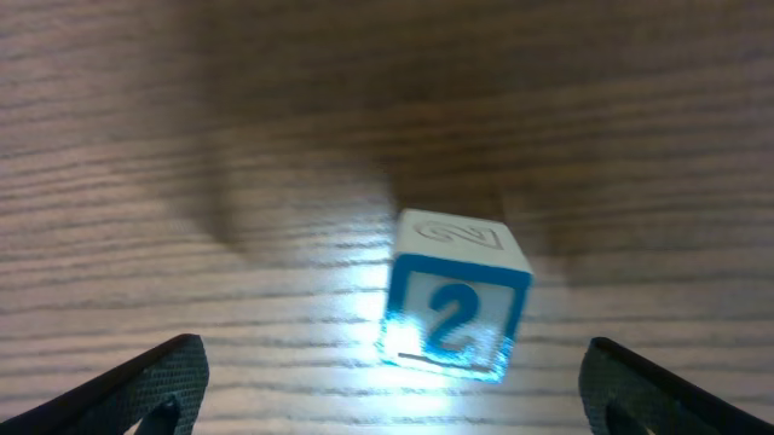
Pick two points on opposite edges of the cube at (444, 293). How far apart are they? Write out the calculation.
True span ≈ 2.9 cm
Edge pixels: (389, 285), (523, 306)
Span in the image = √((523 − 389)² + (306 − 285)²) = 136 px
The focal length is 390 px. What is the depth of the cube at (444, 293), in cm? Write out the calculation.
Depth = focal length × true span / span in the image = 390 × 2.9 / 136 = 8.3 cm
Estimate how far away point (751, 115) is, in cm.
9.9
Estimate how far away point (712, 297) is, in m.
0.114
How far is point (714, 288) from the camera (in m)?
0.113
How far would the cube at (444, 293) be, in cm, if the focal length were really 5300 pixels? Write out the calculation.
Depth = focal length × true span / span in the image = 5300 × 2.9 / 136 = 113.0 cm
